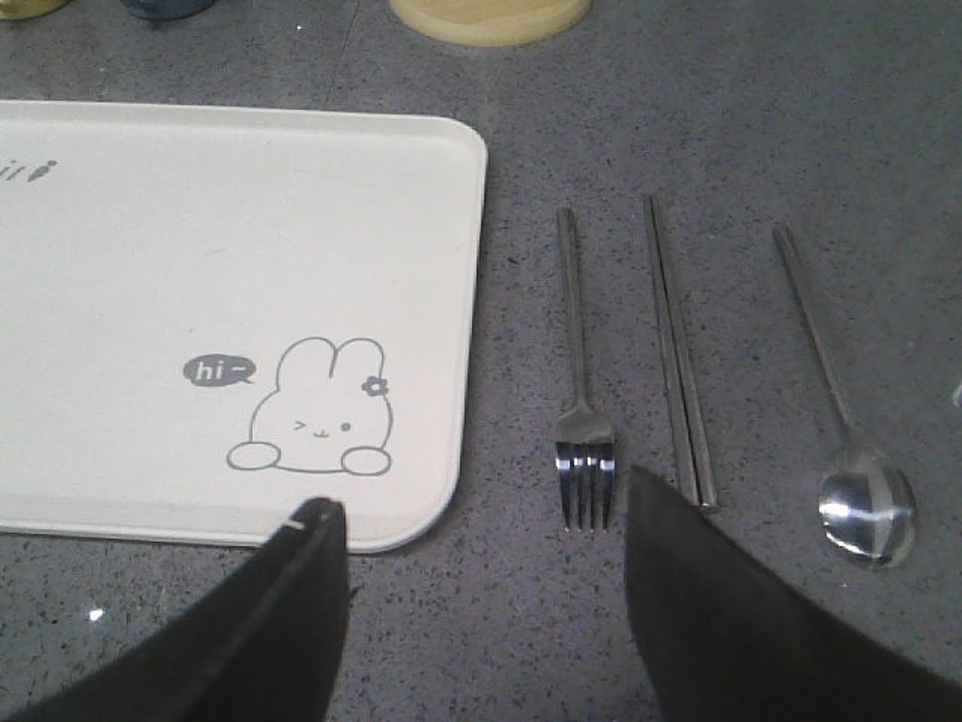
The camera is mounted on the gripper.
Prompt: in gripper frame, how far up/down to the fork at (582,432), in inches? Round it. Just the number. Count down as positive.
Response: 3

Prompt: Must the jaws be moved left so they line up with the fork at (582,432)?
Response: No

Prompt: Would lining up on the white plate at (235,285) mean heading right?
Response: No

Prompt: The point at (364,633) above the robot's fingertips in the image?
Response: No

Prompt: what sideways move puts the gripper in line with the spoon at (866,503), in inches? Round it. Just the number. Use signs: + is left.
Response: -6

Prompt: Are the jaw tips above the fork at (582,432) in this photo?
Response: No

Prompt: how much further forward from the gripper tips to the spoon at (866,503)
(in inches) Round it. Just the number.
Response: 6

